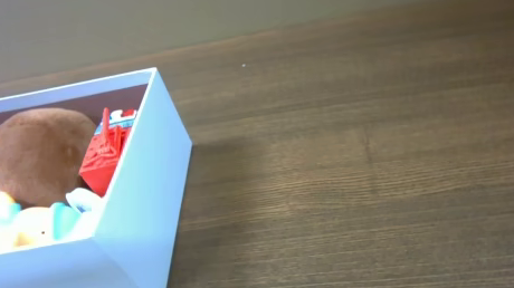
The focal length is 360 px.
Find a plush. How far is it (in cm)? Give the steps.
Location: (41, 138)
Edge pixels: (24, 204), (50, 108)
Size in the image = sqrt((50 - 24)^2 + (204 - 108)^2) = 99 px
Actual size ≈ 8.3 cm
Distance from the camera = focal length * actual size / size in the image = 360 * 8.3 / 99 = 30.2 cm
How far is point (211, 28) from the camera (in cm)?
56.9
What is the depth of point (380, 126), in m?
0.364
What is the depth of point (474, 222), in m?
0.269
